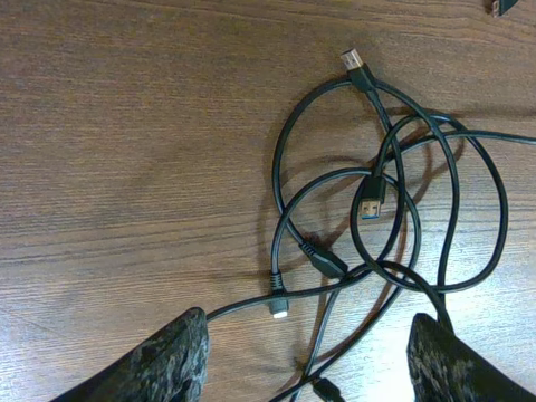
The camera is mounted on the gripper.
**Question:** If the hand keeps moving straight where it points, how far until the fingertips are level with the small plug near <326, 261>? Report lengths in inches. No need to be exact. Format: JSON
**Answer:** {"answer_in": 7}

